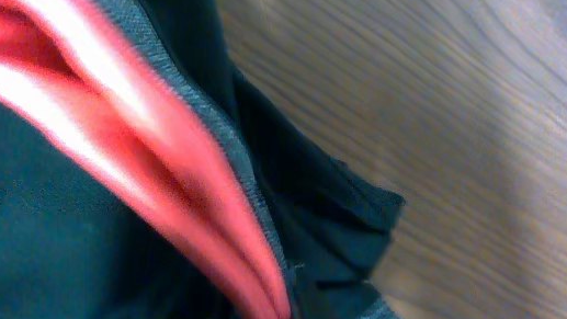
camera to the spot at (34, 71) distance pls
0.130m from the camera.
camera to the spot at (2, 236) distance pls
0.133m from the camera.
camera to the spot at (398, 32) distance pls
0.189m from the camera.
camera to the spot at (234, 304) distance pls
0.081m from the camera.
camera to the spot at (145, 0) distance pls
0.144m from the camera.
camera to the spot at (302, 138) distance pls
0.171m from the camera.
